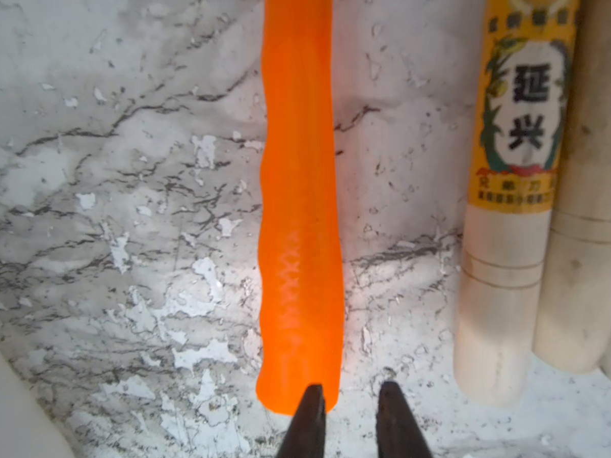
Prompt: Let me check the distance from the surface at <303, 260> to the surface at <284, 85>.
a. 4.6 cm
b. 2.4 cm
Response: a. 4.6 cm

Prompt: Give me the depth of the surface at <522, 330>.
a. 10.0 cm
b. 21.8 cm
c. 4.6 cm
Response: a. 10.0 cm

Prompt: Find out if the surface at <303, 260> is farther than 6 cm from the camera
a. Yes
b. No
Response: a. Yes

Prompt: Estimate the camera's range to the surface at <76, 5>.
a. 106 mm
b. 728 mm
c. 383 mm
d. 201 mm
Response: a. 106 mm

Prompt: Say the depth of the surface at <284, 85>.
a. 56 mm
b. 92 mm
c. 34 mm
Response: b. 92 mm

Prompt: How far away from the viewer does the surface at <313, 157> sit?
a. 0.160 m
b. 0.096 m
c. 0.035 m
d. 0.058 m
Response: b. 0.096 m

